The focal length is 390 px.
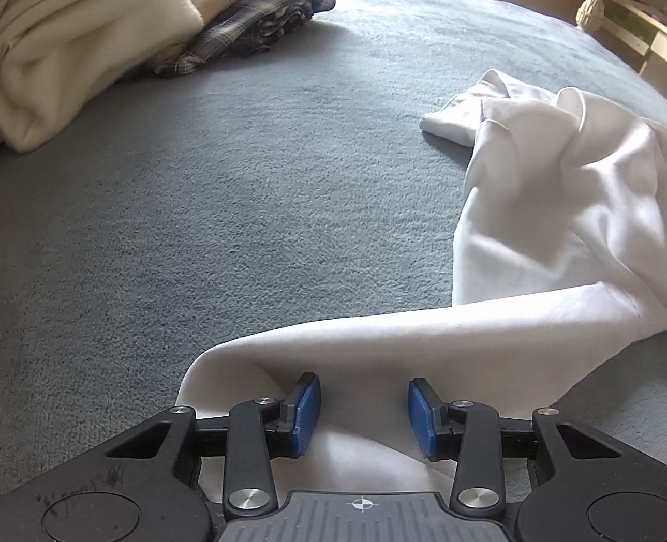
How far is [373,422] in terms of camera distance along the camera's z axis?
13.7 centimetres

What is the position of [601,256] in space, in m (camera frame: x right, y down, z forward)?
(0.154, -0.011, 0.187)

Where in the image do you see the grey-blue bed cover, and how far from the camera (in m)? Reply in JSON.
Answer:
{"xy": [208, 189], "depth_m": 0.222}

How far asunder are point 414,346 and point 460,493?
3.11 inches

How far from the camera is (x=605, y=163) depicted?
209 millimetres

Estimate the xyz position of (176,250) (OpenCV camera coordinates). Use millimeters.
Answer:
(-83, -12, 193)

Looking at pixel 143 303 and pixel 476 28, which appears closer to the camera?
pixel 143 303

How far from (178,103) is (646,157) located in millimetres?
363

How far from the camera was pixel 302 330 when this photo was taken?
5.55 inches

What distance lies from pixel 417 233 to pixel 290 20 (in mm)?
339

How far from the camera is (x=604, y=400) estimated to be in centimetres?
15.8

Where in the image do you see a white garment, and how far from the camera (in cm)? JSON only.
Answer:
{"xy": [569, 204], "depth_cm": 21.2}

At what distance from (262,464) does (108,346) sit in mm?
123

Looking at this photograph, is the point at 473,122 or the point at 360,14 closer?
the point at 473,122

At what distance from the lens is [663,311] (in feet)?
0.581

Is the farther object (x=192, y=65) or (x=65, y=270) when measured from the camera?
(x=192, y=65)

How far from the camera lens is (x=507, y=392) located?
143 mm

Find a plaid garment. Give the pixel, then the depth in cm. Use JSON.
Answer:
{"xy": [254, 18], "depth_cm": 33.6}

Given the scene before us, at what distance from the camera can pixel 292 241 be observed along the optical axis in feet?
0.662

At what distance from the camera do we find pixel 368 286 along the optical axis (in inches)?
7.40
